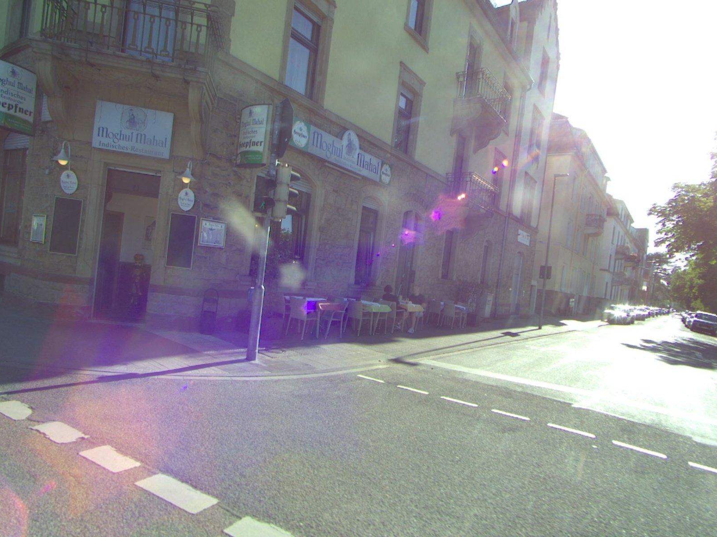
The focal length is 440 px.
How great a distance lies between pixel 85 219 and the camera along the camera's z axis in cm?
779

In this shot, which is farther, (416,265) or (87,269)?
(416,265)

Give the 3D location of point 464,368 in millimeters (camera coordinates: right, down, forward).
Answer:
(2090, 1911, 8782)

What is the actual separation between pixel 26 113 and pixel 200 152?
3093mm

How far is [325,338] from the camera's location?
973 cm

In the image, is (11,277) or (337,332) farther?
(337,332)

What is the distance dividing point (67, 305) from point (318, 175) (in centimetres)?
588

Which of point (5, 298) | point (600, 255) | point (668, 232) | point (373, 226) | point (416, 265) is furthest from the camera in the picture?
point (600, 255)

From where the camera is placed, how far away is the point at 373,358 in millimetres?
8656

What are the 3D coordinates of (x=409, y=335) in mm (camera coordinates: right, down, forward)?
(1392, 1789, 12140)

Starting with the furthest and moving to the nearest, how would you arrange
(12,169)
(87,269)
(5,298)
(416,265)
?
(416,265) > (12,169) > (5,298) > (87,269)

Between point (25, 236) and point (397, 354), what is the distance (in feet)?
25.1

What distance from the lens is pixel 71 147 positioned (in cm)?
772

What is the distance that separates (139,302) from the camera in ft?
31.7

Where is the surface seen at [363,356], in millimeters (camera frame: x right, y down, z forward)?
(91, 1665, 8613)

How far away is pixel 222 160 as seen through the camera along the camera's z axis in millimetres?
8460

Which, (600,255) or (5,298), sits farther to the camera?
(600,255)

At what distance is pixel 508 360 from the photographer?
10.4m

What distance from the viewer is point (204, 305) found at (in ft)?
27.0

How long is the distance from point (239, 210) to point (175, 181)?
1335mm

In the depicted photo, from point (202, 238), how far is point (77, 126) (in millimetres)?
2821

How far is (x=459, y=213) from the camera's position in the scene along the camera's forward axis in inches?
626

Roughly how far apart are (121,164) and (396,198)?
7.93 m
